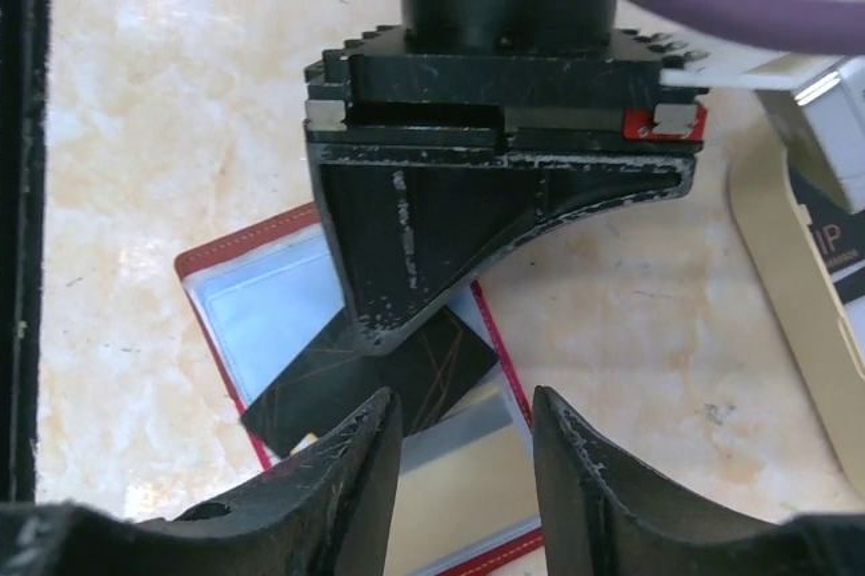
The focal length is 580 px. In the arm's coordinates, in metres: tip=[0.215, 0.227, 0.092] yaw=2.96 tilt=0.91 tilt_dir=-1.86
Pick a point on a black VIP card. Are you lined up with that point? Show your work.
Black VIP card: at (444, 359)
Where the gripper would land if lowered straight down: (443, 383)
Offset right in the image ≈ 0.000 m
Offset up in the image ≈ 0.009 m
Image right, in the arm's axes = (cos(yaw), sin(yaw)) = (cos(2.96), sin(2.96)) = (-0.984, 0.181)
Image up, in the arm's axes = (-sin(yaw), cos(yaw)) = (-0.181, -0.984)
Move = offset right × image right + offset up × image up = 0.000 × (-0.984, 0.181) + 0.009 × (-0.181, -0.984) = (-0.002, -0.009) m
New position = tip + move = (0.215, 0.227) + (-0.002, -0.009) = (0.213, 0.218) m
Length of the move = √((-0.002)² + (-0.009)²) = 0.009 m
Lined up (within 0.02 m)? 0.009 < 0.02, so yes
